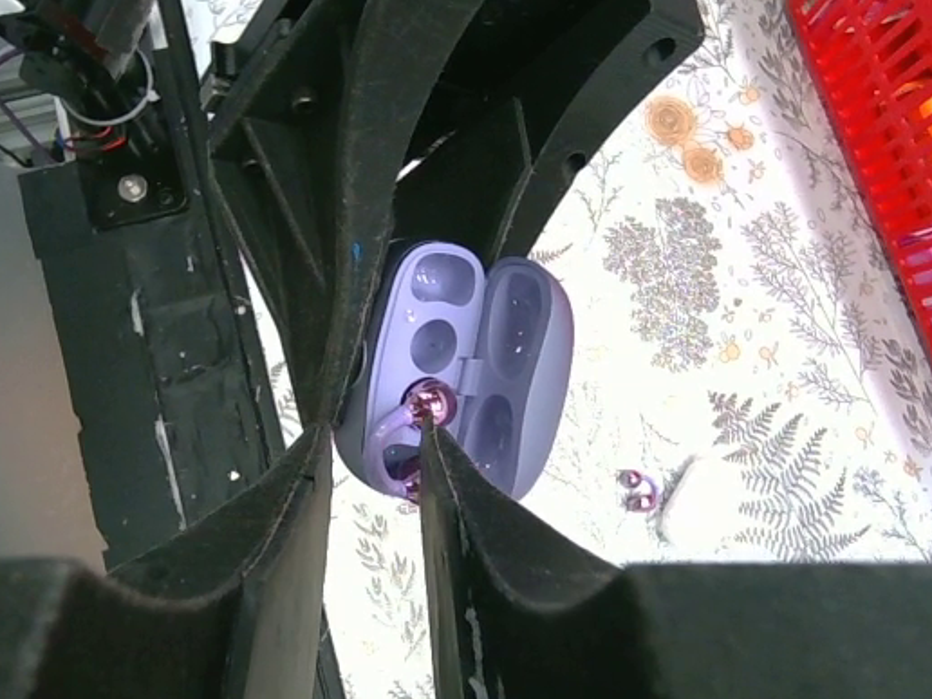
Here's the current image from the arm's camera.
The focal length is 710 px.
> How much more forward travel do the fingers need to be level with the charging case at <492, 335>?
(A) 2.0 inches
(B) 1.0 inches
(B)
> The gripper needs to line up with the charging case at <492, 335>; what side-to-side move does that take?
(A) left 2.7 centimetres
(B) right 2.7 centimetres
(B)
